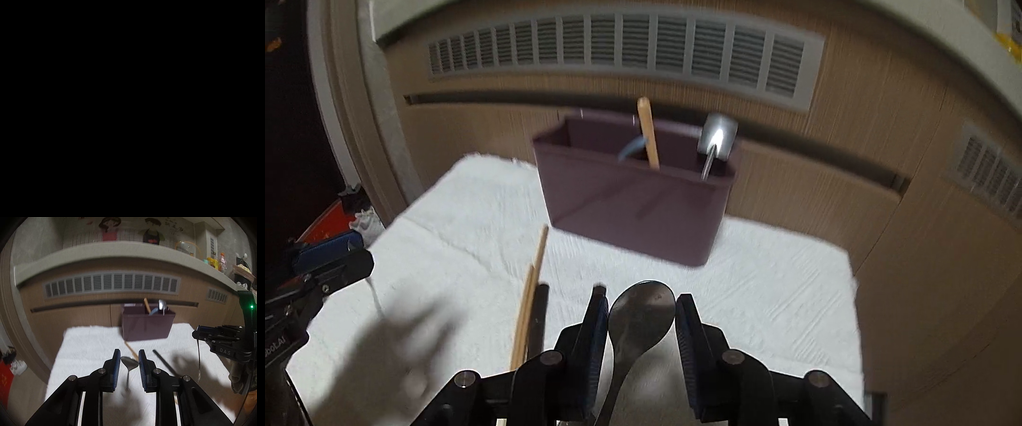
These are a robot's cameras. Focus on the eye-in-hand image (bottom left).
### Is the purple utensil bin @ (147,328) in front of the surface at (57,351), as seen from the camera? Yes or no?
yes

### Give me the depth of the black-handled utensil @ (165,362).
approx. 26.8 cm

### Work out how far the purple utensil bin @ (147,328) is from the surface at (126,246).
approx. 28.4 cm

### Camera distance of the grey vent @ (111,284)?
approx. 33.3 cm

